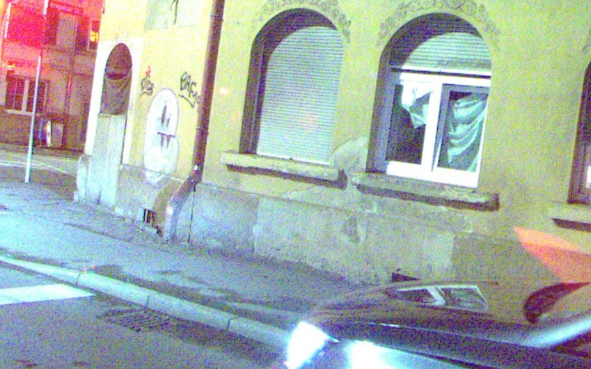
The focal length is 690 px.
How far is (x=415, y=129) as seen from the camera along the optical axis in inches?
379

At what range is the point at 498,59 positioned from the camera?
7.02 m

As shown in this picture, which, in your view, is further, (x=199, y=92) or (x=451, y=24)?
(x=199, y=92)

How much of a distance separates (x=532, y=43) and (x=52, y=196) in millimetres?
9773

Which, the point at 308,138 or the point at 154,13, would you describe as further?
the point at 154,13

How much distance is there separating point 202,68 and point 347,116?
2.42m

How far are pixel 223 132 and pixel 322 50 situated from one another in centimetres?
163

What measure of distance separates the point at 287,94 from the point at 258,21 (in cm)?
94

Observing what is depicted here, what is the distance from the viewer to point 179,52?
9.78 metres

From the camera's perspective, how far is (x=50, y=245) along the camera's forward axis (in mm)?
8563

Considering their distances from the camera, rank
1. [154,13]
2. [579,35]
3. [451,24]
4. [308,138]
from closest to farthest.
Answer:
[579,35], [451,24], [308,138], [154,13]

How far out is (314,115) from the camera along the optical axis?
27.6 feet

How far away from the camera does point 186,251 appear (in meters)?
8.76

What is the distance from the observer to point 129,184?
10.7m

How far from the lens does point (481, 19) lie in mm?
7120

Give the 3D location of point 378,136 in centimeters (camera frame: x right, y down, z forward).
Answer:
(96, -54, 789)

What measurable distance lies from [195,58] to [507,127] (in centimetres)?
445

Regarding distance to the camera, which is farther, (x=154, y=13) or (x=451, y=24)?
(x=154, y=13)

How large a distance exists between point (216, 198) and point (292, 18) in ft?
7.84

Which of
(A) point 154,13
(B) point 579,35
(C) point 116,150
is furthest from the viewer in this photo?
(C) point 116,150

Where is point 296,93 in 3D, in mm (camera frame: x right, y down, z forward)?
(20, -1091, 8562)

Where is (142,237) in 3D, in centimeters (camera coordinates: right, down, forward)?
(-207, 68, 948)

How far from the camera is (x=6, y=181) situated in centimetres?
1495
